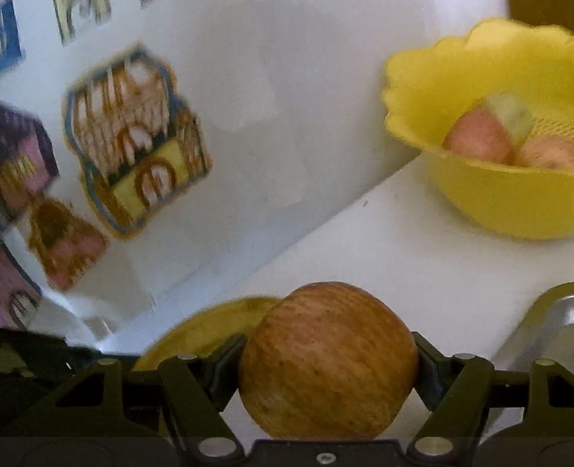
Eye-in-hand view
The range from the camera to pixel (199, 100) is twenty-two centimetres.
Pixel (344, 323) is at a depth of ten centimetres.
The depth of pixel (154, 14) is eighteen centimetres.
